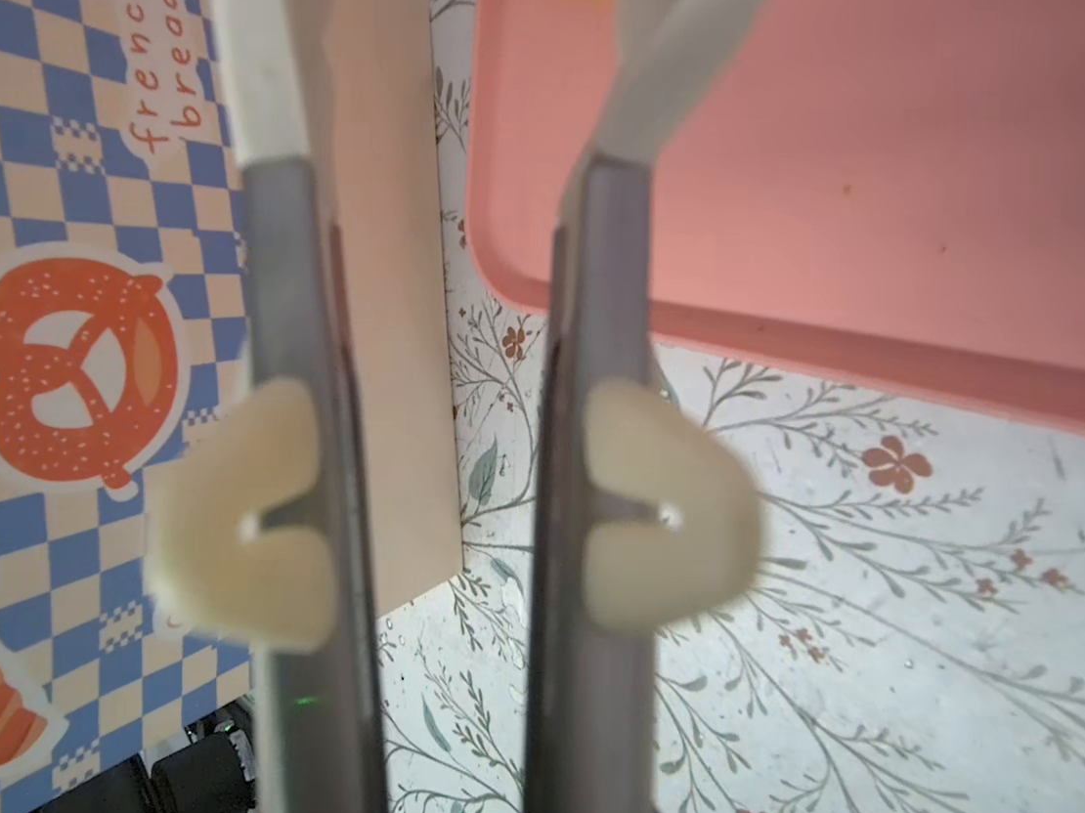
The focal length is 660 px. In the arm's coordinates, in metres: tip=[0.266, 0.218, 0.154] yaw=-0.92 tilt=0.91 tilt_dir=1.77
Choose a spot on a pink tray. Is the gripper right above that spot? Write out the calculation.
Pink tray: at (1029, 182)
Spot straight below the gripper: (824, 530)
Error right in the picture ≈ 0.039 m
Error up in the picture ≈ 0.085 m
Picture right, in the arm's axes = (cos(yaw), sin(yaw)) = (cos(-0.92), sin(-0.92)) = (0.606, -0.796)
Picture up, in the arm's axes = (-sin(yaw), cos(yaw)) = (0.796, 0.606)
Move = error right × picture right + error up × picture up = 0.039 × (0.606, -0.796) + 0.085 × (0.796, 0.606) = (0.091, 0.020) m
Goal = tip + move = (0.266, 0.218) + (0.091, 0.020) = (0.357, 0.238) m
Distance to move = √(0.091² + 0.020²) = 0.093 m
Lined up (within 0.02 m)? 0.093 ≥ 0.02, so no
